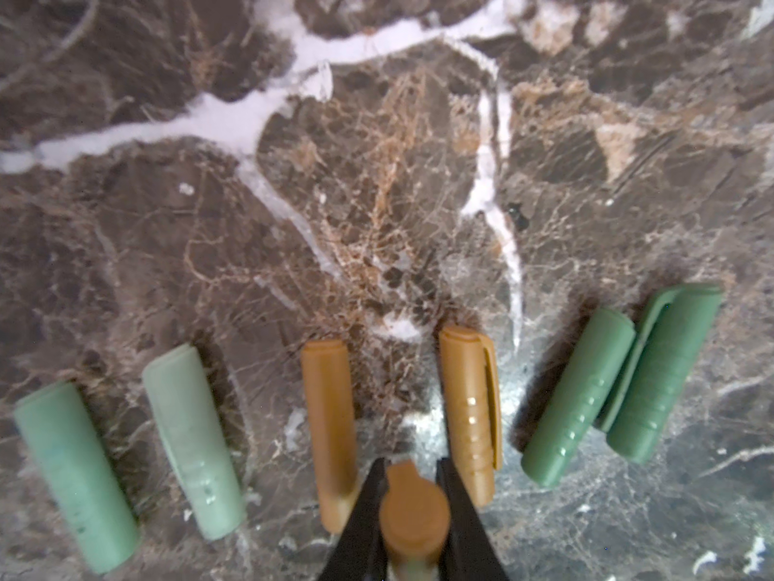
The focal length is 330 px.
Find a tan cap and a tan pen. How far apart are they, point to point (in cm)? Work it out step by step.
Tan cap: at (331, 430), depth ≈ 8.9 cm
Tan pen: at (467, 347), depth ≈ 9.2 cm
Difference in the image plane ≈ 4.3 cm
Depth difference = 9.2 − 8.9 = 0.3 cm
Distance = √(difference in the image plane² + depth difference²) = √(4.3² + 0.3²) = 4.3 cm
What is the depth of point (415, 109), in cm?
8.5
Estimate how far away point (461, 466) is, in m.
0.104
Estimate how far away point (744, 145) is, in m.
0.095
